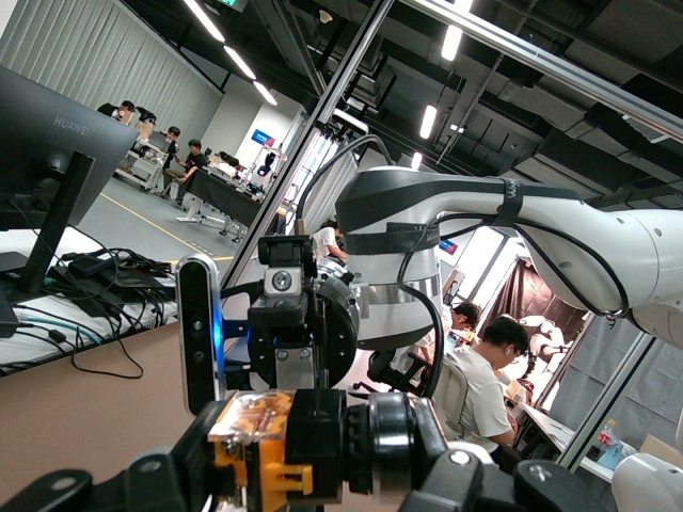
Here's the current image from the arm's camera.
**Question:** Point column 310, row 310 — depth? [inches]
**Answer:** Approximately 9 in.

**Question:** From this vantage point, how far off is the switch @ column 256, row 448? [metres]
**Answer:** 0.12 m from the camera.

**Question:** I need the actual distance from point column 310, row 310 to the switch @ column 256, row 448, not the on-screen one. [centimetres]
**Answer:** My estimate is 11 cm.

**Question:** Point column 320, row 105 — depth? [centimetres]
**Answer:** About 121 cm.

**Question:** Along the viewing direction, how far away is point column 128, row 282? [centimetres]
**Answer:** About 107 cm from the camera.

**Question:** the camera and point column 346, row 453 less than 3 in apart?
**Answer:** No.

